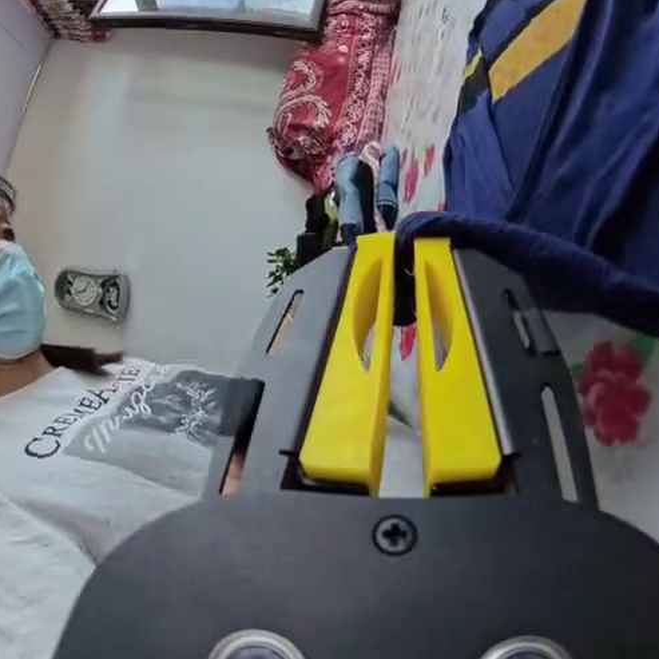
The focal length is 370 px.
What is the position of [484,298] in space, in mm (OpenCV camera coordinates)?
(38, -7, 87)

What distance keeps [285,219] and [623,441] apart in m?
2.053

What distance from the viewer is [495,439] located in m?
0.065

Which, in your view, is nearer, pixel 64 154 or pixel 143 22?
pixel 143 22

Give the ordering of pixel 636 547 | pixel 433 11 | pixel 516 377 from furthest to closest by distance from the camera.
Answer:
pixel 433 11 > pixel 516 377 > pixel 636 547

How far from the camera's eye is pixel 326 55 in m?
1.529

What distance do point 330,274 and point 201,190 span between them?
2215 mm

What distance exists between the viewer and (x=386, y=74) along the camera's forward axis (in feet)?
4.890

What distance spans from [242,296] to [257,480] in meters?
2.113

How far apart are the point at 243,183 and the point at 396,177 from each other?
128.8 cm

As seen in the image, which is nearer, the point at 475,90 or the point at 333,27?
the point at 475,90

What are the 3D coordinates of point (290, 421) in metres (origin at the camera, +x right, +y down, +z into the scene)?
(-0.008, 0.018, 0.074)

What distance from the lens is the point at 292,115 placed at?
1.633 m

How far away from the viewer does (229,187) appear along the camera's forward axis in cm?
204.1

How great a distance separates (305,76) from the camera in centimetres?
158.5

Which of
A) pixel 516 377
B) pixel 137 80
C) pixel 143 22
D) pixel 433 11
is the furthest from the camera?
pixel 137 80

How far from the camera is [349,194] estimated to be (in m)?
1.014

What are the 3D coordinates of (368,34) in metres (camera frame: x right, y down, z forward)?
(0.150, -1.424, 1.452)

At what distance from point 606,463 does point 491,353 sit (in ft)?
0.728

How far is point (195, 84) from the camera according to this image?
1.957 m

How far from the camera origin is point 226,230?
2067 mm

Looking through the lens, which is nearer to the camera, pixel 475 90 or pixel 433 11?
pixel 475 90

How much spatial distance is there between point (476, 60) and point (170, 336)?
2.077 meters
